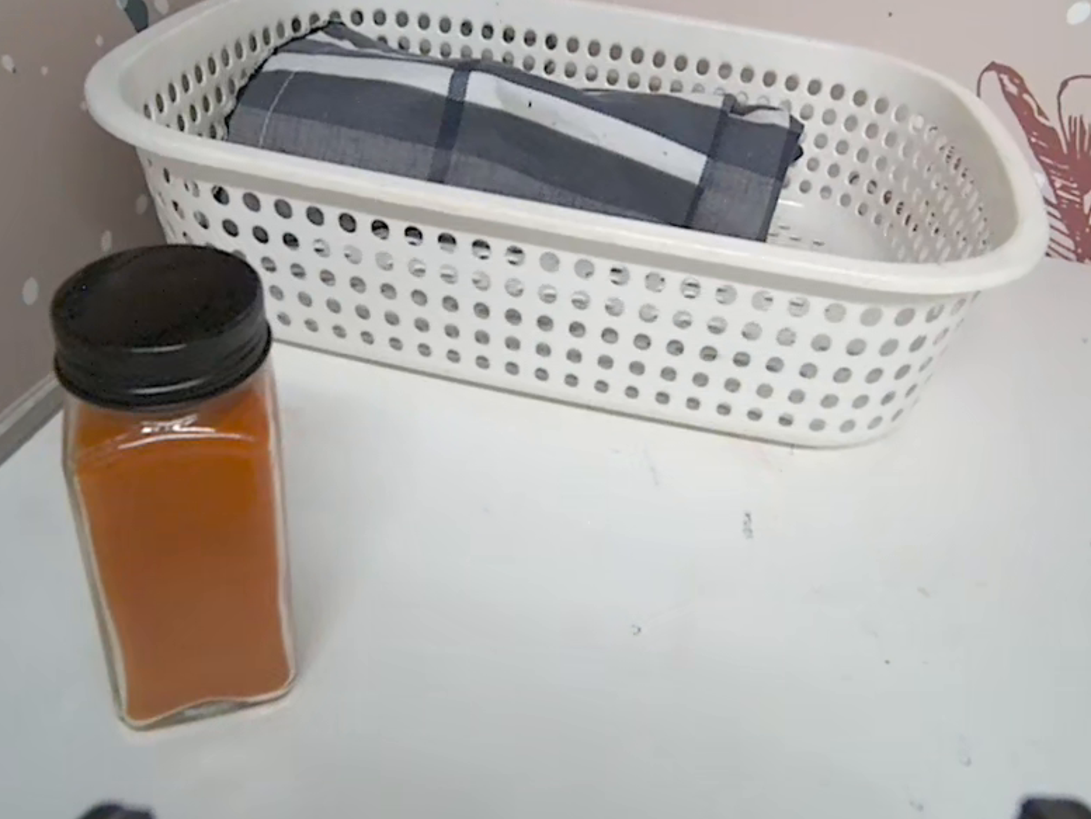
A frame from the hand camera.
**Question:** Which should a helper touch first if told to work through the objects from left to right in this photo, the orange spice jar or the pillowcase?
**Answer:** the orange spice jar

**Question:** If you trim the photo inward from its right edge, which gets cut off first, the orange spice jar or the pillowcase?
**Answer:** the pillowcase

**Question:** If the rule is 'grab the pillowcase unless it is farther from the camera than the orange spice jar', should the pillowcase be grabbed?
**Answer:** no

**Question:** Rotate this image 180 degrees: would the orange spice jar then appear lower than the pillowcase?
**Answer:** no

**Question:** With y measured upward from the image's bottom edge, which of the pillowcase or the orange spice jar comes first when sorting by y descending?
**Answer:** the pillowcase

